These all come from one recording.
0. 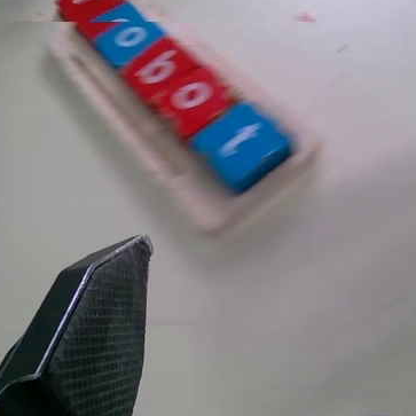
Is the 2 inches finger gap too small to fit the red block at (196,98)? No
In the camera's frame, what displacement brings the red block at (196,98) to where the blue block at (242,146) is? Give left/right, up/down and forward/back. Right by 0.7 inches, down by 0.8 inches, back by 0.5 inches
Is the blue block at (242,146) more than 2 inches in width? No
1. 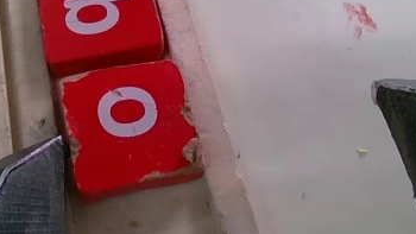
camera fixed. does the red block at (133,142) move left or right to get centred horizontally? Right
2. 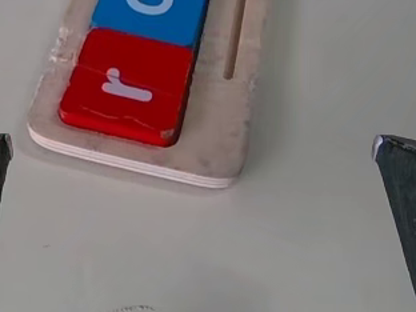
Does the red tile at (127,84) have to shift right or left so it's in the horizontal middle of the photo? Right
